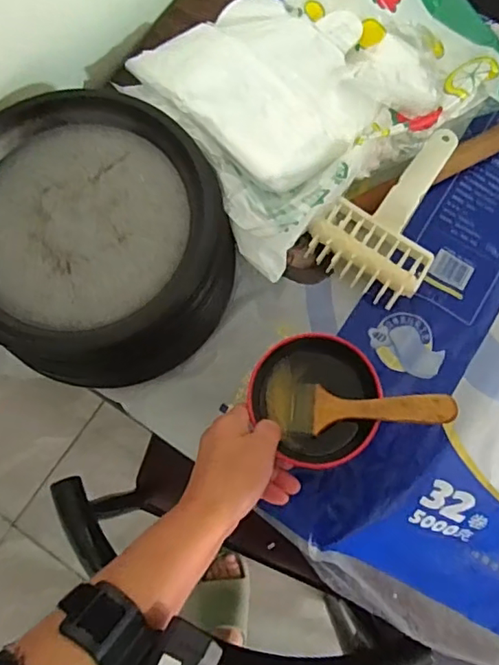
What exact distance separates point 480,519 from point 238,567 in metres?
0.845

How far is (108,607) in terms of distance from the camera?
344mm

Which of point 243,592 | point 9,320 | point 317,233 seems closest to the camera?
point 9,320

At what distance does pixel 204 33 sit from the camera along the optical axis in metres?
0.572

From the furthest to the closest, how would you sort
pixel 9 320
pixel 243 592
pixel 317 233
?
pixel 243 592 → pixel 317 233 → pixel 9 320

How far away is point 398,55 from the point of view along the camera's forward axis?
53.8 centimetres

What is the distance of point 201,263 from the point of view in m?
0.484

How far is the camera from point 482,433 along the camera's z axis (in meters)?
0.517

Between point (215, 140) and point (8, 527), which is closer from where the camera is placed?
point (215, 140)

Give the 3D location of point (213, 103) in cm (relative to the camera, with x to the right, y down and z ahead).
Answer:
(-3.4, -21.9, 51.9)

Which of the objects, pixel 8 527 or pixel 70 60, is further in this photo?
pixel 8 527

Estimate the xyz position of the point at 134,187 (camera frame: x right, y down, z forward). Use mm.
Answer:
(-105, -133, 506)

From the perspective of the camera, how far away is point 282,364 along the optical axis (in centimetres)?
51.6

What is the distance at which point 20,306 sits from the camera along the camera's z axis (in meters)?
0.488

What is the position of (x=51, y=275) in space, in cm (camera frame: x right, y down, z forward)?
(-17.4, -5.1, 49.3)

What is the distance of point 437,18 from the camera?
57.9cm

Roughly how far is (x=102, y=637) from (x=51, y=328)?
0.827ft

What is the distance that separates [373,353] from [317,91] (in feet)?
0.883

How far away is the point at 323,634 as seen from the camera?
1236 mm

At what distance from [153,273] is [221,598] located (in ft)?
2.944

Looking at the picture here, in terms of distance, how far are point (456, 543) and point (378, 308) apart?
0.225 meters

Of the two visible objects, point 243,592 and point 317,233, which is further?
point 243,592

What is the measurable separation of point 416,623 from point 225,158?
41.5cm
